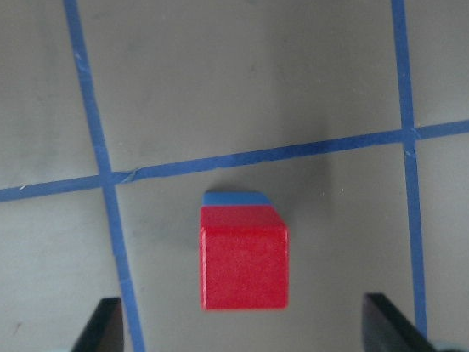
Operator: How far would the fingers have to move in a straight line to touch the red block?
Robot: 54 millimeters.
